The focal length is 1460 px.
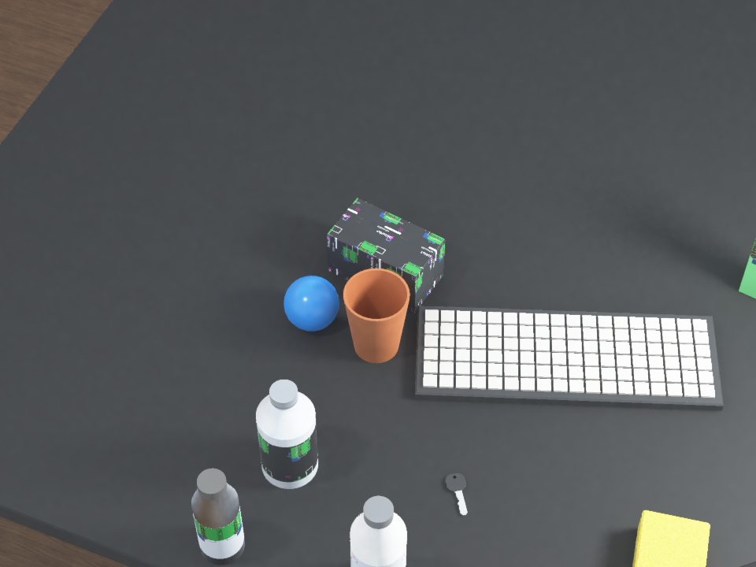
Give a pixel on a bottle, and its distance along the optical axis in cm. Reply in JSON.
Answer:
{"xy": [287, 436], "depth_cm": 155.4}

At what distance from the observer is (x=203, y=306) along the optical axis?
5.886ft

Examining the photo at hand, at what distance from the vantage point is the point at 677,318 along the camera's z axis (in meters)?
1.767

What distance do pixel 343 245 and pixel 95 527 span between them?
445mm

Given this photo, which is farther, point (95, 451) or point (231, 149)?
point (231, 149)

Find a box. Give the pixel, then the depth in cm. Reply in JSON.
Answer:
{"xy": [386, 249], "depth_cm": 175.7}

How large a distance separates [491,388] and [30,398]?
54.1cm

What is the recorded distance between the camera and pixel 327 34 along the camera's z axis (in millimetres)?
2096

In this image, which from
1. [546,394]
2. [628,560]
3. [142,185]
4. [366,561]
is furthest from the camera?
[142,185]

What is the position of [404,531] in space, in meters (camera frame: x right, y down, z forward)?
(0.027, 0.251, 1.471)

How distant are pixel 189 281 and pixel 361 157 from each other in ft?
0.979

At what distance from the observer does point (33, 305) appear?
5.887 ft

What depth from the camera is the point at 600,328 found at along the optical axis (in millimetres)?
1754

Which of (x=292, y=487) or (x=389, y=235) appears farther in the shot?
(x=389, y=235)

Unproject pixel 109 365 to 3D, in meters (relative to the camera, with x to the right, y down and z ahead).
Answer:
(-0.320, 0.097, 1.740)

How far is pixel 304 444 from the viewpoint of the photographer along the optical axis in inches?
62.05

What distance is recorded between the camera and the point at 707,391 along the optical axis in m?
1.698

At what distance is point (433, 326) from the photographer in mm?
1755

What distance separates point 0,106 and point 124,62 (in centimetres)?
133.4
